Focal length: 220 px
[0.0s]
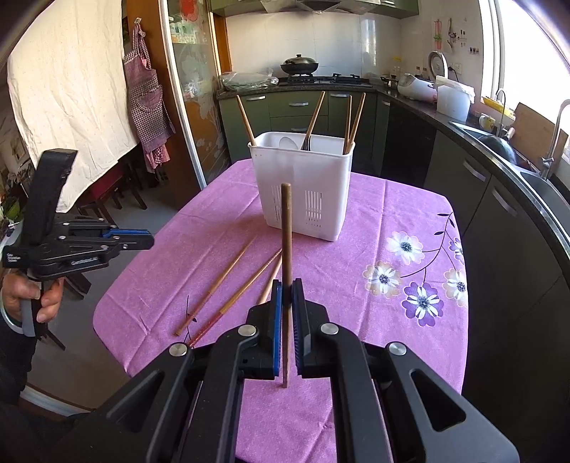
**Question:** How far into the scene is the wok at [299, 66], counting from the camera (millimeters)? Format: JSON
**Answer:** {"answer_mm": 1368}

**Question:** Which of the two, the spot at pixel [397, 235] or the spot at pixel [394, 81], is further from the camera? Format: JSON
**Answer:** {"answer": "spot at pixel [394, 81]"}

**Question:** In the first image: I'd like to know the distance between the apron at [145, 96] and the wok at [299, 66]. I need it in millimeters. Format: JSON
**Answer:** {"answer_mm": 1171}

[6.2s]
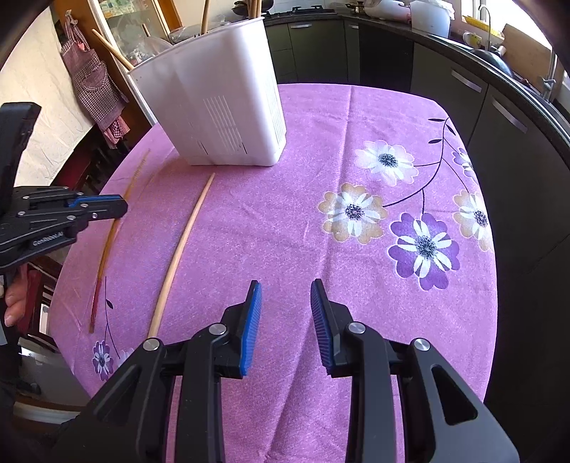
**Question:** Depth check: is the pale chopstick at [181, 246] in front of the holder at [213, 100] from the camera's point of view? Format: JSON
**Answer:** {"answer": false}

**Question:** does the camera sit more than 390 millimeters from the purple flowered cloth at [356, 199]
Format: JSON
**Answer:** {"answer": false}

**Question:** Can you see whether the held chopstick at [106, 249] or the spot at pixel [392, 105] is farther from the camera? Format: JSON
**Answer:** {"answer": "spot at pixel [392, 105]"}

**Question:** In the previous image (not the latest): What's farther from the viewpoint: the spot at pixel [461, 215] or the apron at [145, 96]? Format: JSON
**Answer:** {"answer": "apron at [145, 96]"}

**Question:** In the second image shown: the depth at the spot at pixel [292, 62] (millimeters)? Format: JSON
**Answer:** {"answer_mm": 1241}

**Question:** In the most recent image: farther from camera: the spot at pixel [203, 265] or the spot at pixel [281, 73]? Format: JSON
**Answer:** {"answer": "spot at pixel [281, 73]"}

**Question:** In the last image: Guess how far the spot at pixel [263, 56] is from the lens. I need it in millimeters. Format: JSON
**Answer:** {"answer_mm": 141}

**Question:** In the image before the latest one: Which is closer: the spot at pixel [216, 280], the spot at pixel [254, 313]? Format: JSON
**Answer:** {"answer": "spot at pixel [254, 313]"}

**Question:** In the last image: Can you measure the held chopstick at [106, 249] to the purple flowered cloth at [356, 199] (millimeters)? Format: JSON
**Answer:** {"answer_mm": 315}

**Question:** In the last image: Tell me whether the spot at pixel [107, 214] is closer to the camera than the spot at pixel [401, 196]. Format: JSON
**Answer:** {"answer": true}

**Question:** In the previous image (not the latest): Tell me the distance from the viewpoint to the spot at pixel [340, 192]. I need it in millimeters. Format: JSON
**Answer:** {"answer_mm": 282}

